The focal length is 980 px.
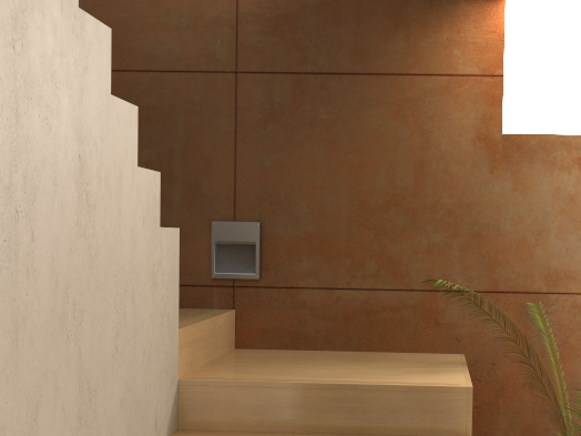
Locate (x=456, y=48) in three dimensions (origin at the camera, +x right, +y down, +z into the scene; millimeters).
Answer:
(744, -761, 4416)

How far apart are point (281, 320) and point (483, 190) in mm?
1095

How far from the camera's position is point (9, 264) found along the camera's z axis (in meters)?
2.17

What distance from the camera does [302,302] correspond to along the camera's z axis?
449cm

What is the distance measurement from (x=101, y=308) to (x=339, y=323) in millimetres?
1887

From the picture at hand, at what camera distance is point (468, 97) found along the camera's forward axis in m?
4.40

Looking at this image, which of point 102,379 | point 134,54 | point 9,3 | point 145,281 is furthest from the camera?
point 134,54

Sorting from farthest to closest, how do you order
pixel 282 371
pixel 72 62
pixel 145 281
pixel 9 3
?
pixel 282 371 → pixel 145 281 → pixel 72 62 → pixel 9 3

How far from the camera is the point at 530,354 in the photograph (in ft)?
13.1

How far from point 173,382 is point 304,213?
1.27 m

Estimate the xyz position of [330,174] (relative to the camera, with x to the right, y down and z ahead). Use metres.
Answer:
(0.19, -0.20, 4.49)

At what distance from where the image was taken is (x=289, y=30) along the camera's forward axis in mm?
4527

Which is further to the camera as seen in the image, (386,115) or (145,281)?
(386,115)

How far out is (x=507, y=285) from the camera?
4.36 m

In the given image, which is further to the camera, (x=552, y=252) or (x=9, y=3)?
(x=552, y=252)

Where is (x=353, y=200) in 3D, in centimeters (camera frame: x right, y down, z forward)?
(28, -8, 447)

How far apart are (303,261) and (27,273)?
233cm

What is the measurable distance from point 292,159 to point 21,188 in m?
2.37

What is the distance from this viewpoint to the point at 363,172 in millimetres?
4467

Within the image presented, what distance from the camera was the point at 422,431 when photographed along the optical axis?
3412 mm

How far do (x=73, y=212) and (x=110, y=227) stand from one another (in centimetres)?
28

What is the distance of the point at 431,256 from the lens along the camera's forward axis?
14.5 feet
